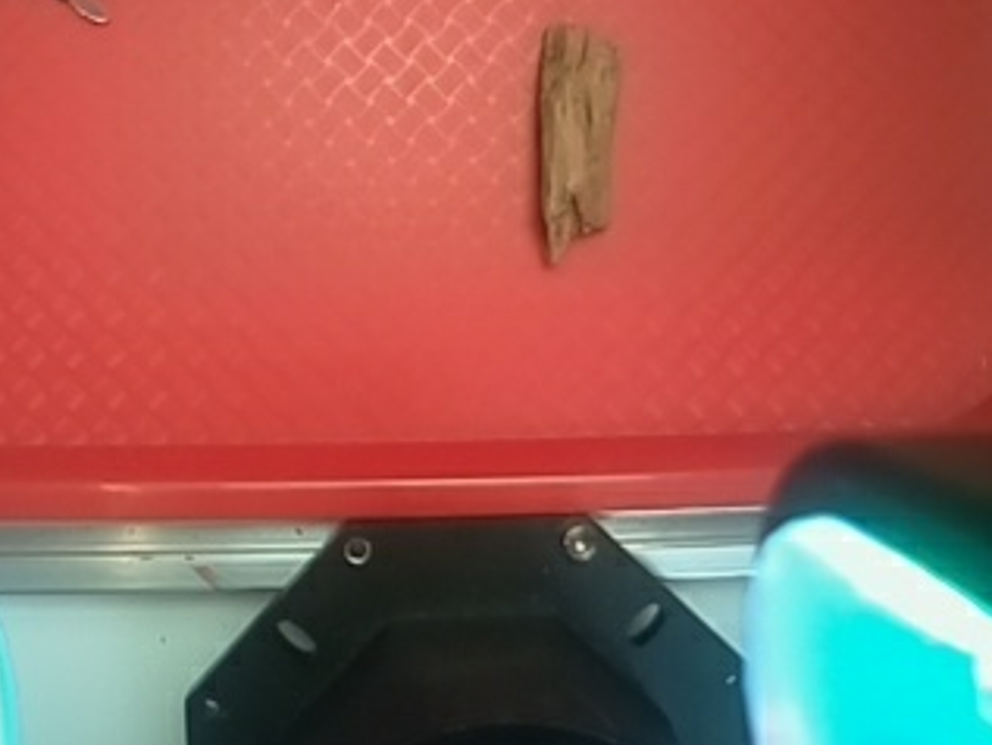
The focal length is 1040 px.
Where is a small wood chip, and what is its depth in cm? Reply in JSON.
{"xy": [577, 139], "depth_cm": 28.6}
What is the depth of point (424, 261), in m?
0.292
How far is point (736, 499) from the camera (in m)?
0.279
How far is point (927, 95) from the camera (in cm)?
29.8
